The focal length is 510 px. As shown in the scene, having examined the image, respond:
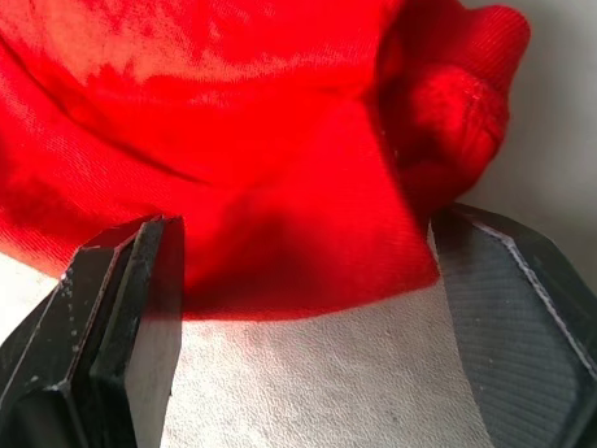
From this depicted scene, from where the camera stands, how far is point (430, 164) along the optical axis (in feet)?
0.309

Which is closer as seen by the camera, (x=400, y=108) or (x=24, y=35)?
(x=400, y=108)

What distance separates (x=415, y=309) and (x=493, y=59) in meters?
0.049

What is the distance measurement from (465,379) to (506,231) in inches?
1.36

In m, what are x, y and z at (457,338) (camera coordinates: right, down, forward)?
(0.027, 0.020, 0.092)

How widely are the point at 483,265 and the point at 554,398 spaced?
0.022 metres

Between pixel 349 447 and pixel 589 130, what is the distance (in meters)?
0.081

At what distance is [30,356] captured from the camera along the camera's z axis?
0.193 ft

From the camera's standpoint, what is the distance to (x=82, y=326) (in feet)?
0.203

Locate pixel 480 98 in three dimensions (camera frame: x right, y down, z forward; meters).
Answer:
(0.032, -0.022, 0.091)

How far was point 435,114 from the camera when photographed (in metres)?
0.093

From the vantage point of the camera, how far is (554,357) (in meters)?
0.066

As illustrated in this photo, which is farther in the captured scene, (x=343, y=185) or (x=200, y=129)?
(x=200, y=129)

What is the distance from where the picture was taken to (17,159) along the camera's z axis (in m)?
0.129

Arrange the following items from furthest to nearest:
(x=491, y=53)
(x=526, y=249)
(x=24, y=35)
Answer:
(x=24, y=35) → (x=491, y=53) → (x=526, y=249)

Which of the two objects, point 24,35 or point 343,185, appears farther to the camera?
point 24,35

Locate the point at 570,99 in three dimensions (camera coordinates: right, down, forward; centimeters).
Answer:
(5.8, -2.7, 11.3)

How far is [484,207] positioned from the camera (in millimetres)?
106

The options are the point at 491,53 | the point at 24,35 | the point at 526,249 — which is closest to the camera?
the point at 526,249

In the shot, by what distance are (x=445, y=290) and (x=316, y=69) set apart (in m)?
0.049

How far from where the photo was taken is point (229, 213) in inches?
4.39

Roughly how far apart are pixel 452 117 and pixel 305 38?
0.030 meters

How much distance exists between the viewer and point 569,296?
6.9 centimetres
